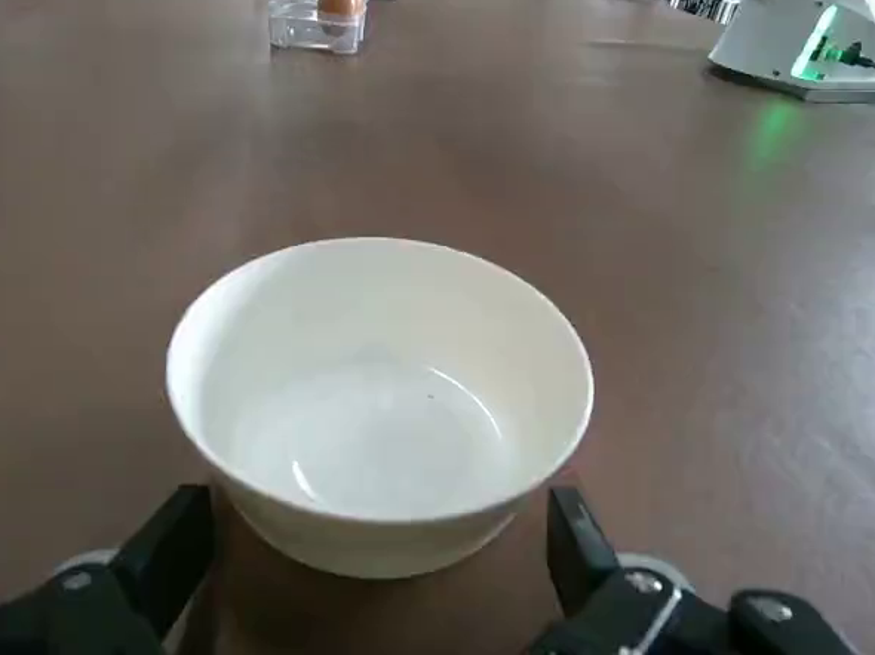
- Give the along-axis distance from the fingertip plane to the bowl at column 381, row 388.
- 0.05 m
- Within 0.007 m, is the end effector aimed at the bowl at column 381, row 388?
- no
